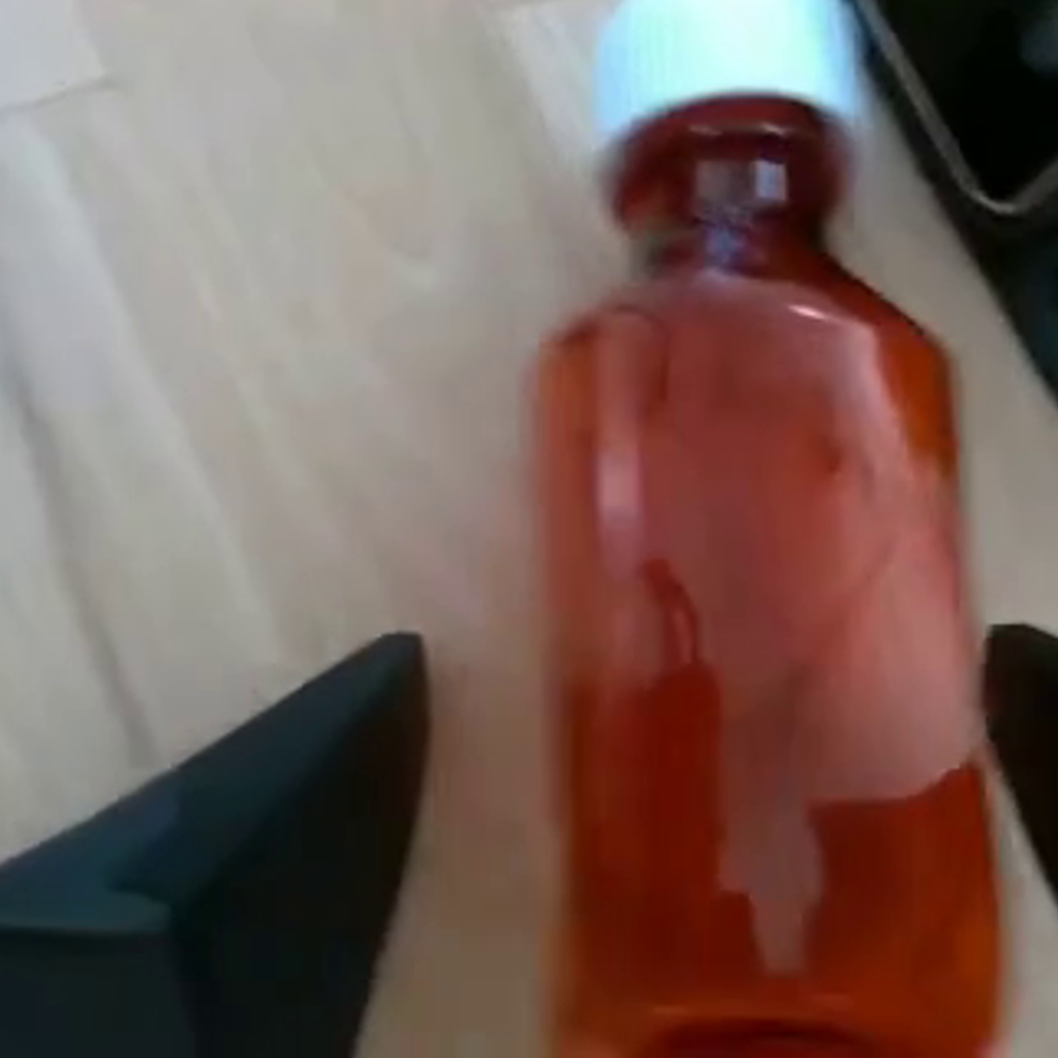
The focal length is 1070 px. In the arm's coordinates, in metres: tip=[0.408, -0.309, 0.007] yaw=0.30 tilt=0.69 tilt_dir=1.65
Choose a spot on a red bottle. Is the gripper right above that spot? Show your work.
Red bottle: pixel (773, 665)
Going straight down, the gripper lands at: (698, 661)
Offset right in the image ≈ 0.001 m
Offset up in the image ≈ -0.003 m
Image right, in the arm's axes = (cos(yaw), sin(yaw)) = (cos(0.30), sin(0.30)) = (0.955, 0.296)
Image up, in the arm's axes = (-sin(yaw), cos(yaw)) = (-0.296, 0.955)
Move = offset right × image right + offset up × image up = 0.001 × (0.955, 0.296) + (-0.003) × (-0.296, 0.955) = (0.002, -0.003) m
New position = tip + move = (0.408, -0.309) + (0.002, -0.003) = (0.410, -0.312) m
Distance to move = √(0.002² + (-0.003)²) = 0.004 m
Lined up (within 0.02 m)? 0.004 < 0.02, so yes
